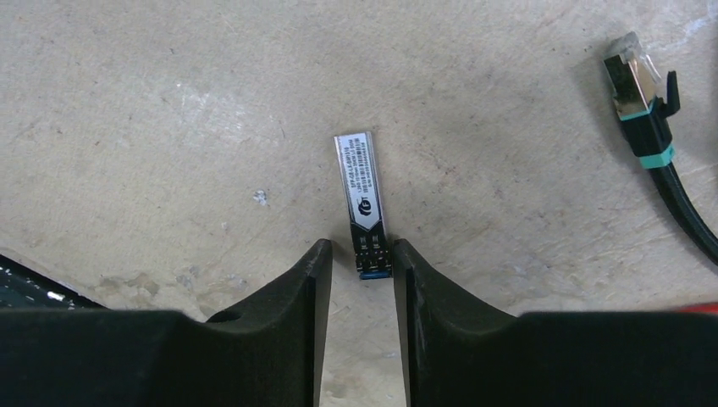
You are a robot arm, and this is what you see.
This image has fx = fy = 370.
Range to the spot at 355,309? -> approx. 16.7 centimetres
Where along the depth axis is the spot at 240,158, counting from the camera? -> approx. 14.2 centimetres
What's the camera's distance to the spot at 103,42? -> approx. 12.9 centimetres
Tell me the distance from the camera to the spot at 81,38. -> approx. 12.9 centimetres
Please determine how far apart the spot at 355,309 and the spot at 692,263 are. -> approx. 13.9 centimetres
